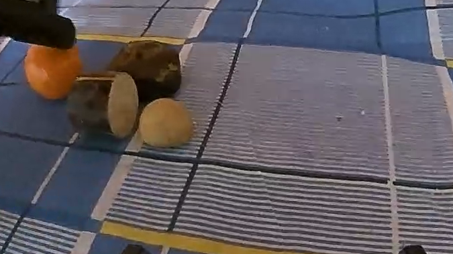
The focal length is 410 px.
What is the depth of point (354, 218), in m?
0.18
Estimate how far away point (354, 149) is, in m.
0.21
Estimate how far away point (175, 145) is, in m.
0.21
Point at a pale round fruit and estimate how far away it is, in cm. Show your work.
Pixel: (166, 123)
Endpoints: (165, 98), (165, 148)
Apparent span = 148 - 98 = 50 px
Real span ≈ 2.5 cm
Distance from the camera = focal length * real span / apparent span = 410 * 2.5 / 50 = 20.5 cm
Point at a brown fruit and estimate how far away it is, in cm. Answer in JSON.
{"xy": [148, 66], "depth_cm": 23.0}
